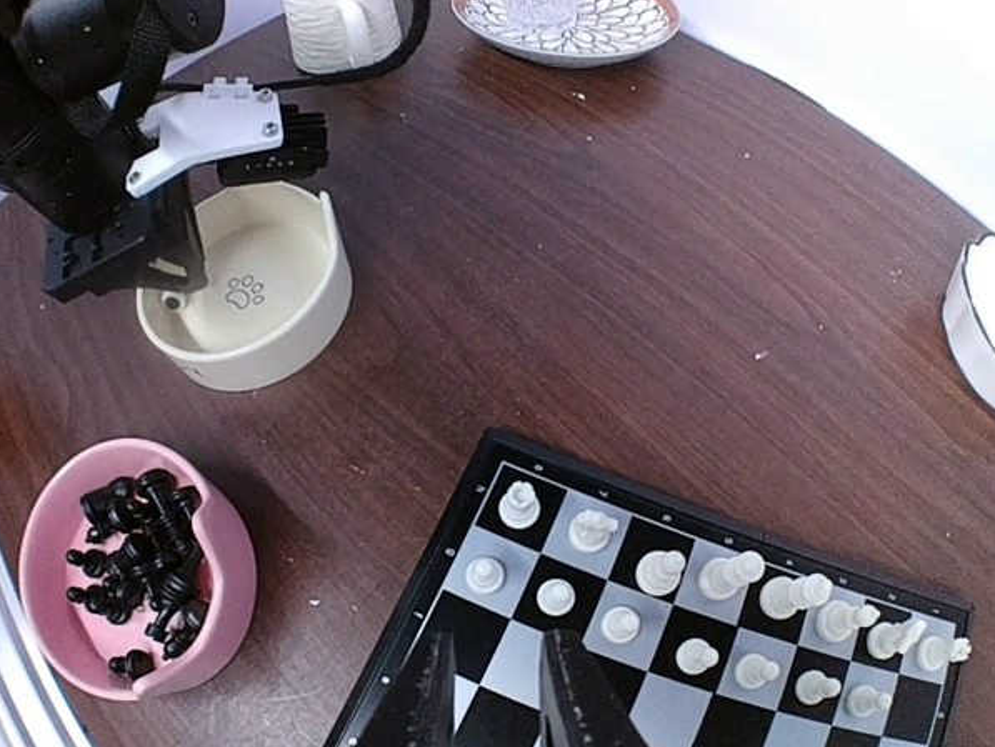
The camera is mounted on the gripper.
[request] how far left or right do the fingers have to go to be in line with the black-and-white chequered board located at [700, 717]
Answer in m. A rough figure will do.
[reply] right: 0.09 metres
[request] Does the white pawn located at [722, 576] lie closer than 0.066 metres to the tips of the claw?
[reply] nope
[request] Is the pink bowl located at [77, 642] within a radius of 0.48 metres around the gripper fingertips?
[reply] yep
[request] Estimate how far from the lens the black-and-white chequered board located at [700, 717] is. Answer in m. A rough figure will do.
[reply] 0.19 metres
